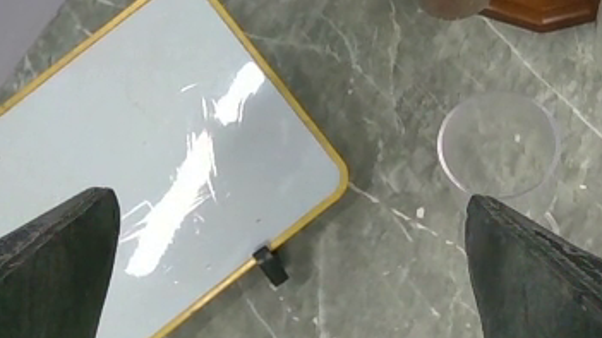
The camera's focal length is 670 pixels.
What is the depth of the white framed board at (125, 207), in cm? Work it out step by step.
True size ≈ 21.1 cm
Edges: (29, 85), (203, 306)
Size in pixels = √((203 − 29)² + (306 − 85)²) = 281 px
Depth = focal length × true size ÷ size in pixels = 670 × 21.1 ÷ 281 = 50.3 cm
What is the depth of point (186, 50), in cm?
50.6
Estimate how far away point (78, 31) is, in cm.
69.6
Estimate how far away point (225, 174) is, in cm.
51.0
